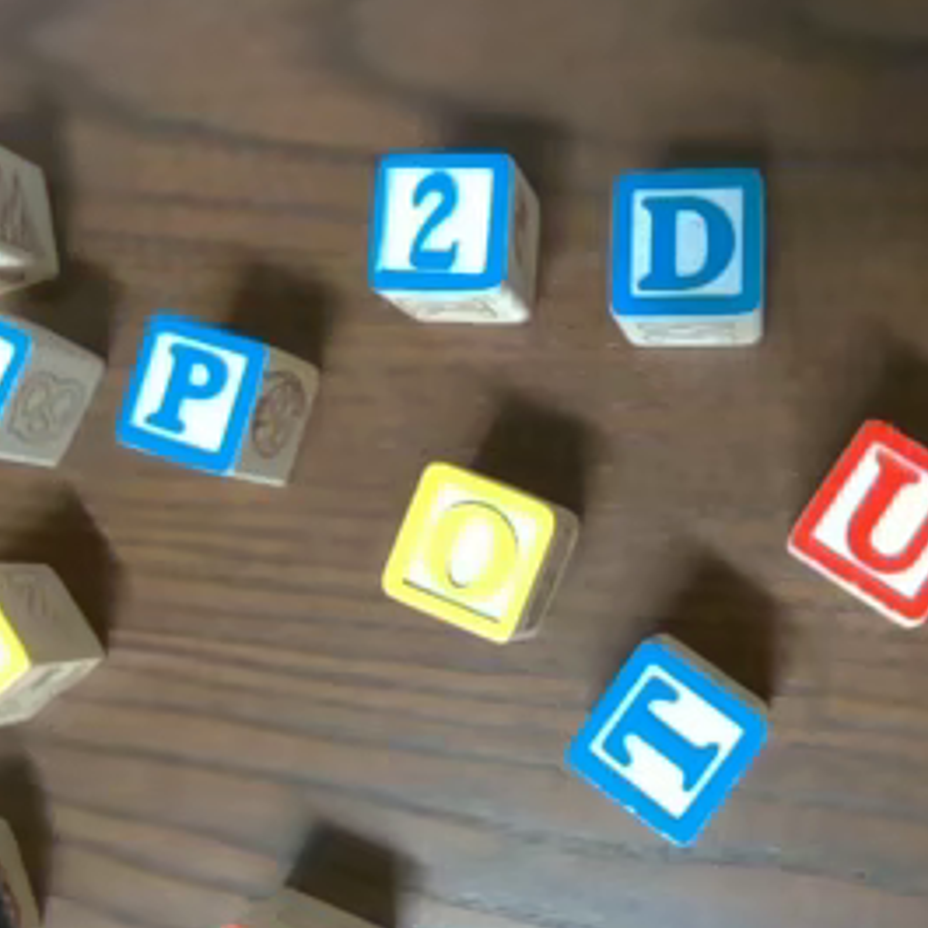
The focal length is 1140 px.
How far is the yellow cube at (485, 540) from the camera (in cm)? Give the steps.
Physical size: about 2.9 cm
Opposite edges: (452, 620), (507, 488)
Size in the image = sqrt((507 - 452)^2 + (620 - 488)^2) = 143 px
Distance from the camera = focal length * physical size / size in the image = 1140 * 2.9 / 143 = 23.1 cm
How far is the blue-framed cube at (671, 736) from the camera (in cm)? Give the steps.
Physical size: about 3.2 cm
Opposite edges: (624, 804), (717, 673)
Size in the image = sqrt((717 - 624)^2 + (804 - 673)^2) = 161 px
Distance from the camera = focal length * physical size / size in the image = 1140 * 3.2 / 161 = 22.7 cm
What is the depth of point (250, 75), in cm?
28.3
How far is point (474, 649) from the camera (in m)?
0.263
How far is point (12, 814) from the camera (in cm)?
28.4
